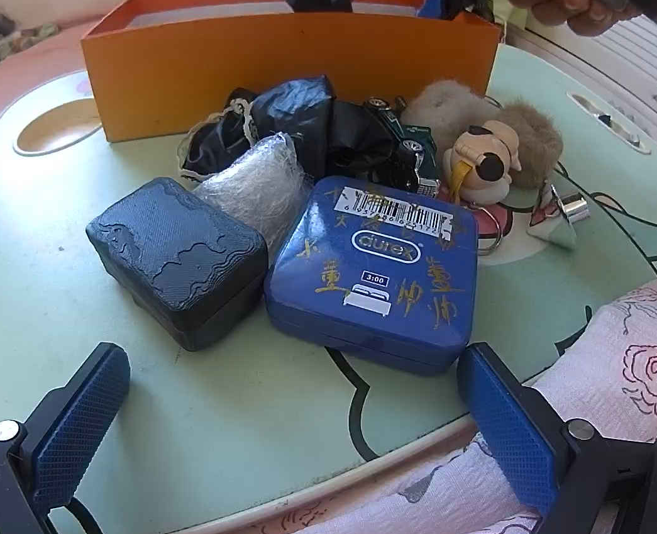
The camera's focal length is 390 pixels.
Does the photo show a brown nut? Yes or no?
no
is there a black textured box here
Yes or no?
yes
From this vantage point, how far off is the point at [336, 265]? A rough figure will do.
0.12 m
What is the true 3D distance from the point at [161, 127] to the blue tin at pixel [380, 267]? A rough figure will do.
0.16 m
